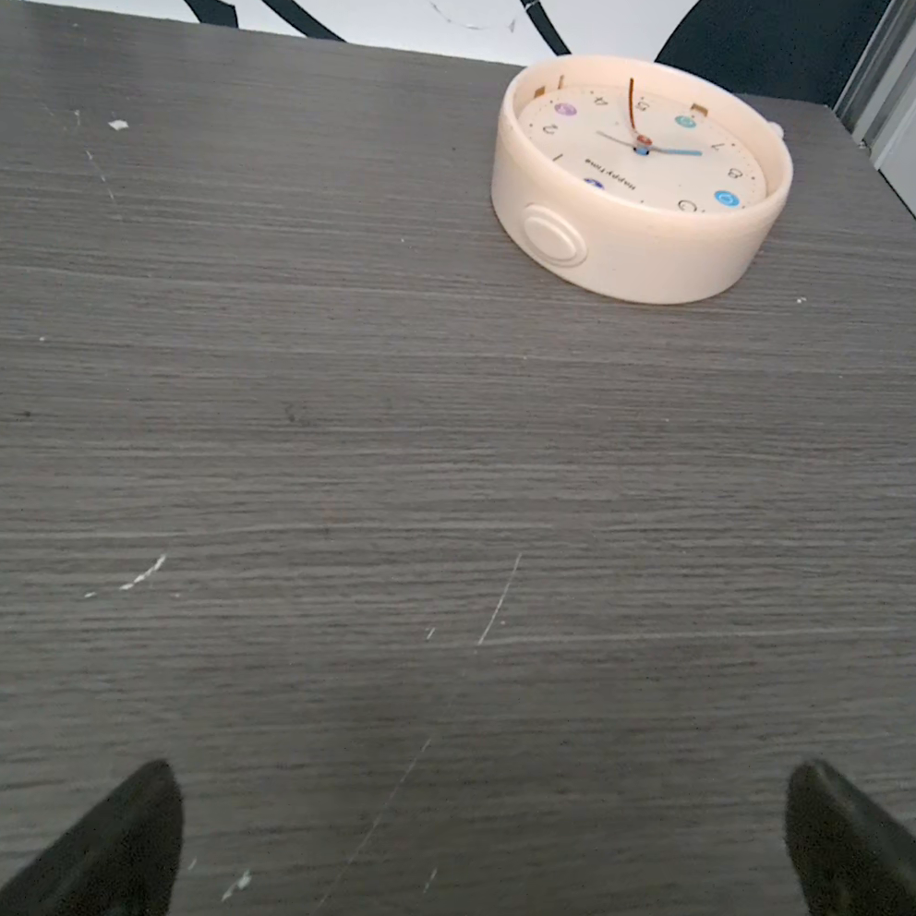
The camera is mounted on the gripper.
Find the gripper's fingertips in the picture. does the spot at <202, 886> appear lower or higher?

The spot at <202, 886> is lower in the picture.

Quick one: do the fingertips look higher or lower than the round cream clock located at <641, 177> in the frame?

The fingertips are lower in the frame.

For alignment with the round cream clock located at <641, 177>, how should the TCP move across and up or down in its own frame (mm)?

You'd move 60 millimeters right and 58 millimeters up.

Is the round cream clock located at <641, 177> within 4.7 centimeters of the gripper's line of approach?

no

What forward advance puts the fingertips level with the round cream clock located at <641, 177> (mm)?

Roughly 212 millimeters ahead of the tips.

